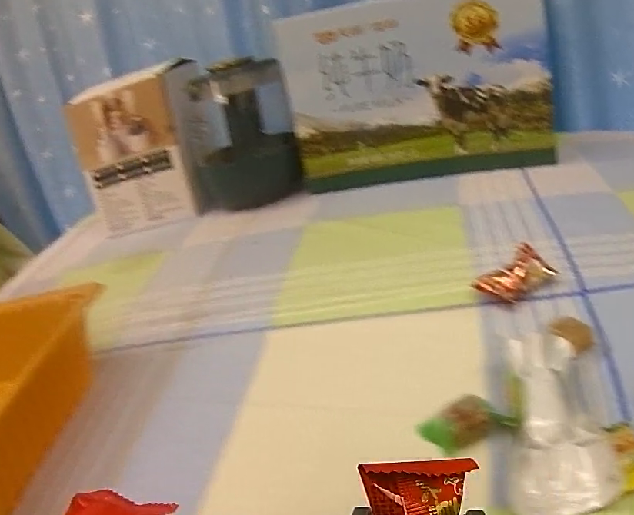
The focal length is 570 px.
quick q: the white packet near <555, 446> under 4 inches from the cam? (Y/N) N
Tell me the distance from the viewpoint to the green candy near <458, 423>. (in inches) roughly 10.5 inches
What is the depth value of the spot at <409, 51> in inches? roughly 22.2 inches
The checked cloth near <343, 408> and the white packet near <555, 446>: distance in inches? roughly 4.9 inches
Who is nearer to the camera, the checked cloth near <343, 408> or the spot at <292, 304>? the checked cloth near <343, 408>
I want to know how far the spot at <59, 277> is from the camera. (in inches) roughly 25.5 inches
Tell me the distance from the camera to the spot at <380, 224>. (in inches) roughly 20.8 inches
